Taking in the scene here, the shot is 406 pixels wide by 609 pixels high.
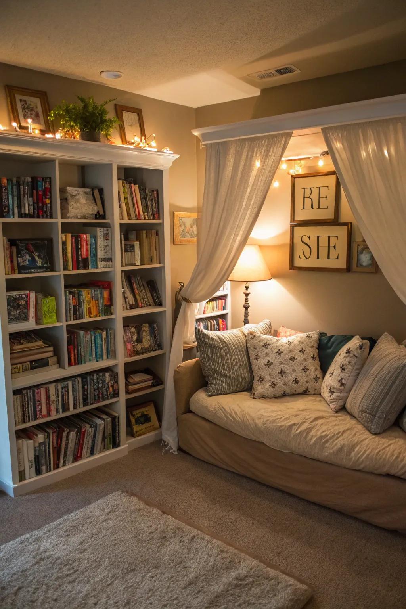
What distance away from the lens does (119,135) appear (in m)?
3.82

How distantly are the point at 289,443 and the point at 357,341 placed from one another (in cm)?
82

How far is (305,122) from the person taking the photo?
10.2 ft

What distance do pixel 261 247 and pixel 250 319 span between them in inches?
25.4

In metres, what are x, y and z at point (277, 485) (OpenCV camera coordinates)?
(0.47, 1.13, 3.17)

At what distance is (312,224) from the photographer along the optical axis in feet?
12.6

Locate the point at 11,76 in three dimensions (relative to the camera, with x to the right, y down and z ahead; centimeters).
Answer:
(-119, -142, 316)

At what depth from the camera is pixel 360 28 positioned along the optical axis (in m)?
2.63

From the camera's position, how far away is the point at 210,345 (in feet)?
11.9

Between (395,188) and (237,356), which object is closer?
(395,188)

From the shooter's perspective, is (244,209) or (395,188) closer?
(395,188)

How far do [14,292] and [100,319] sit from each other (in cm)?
68

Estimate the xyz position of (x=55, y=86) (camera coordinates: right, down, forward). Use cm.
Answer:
(-98, -146, 339)

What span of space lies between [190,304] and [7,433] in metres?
1.55

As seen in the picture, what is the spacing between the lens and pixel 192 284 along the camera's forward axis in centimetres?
379

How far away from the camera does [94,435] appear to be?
3.56 m

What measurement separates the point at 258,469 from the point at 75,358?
1.41 m

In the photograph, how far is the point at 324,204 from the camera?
375 cm

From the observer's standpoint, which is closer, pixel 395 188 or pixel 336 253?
pixel 395 188

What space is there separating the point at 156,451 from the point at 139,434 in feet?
0.69

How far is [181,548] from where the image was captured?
2604 mm
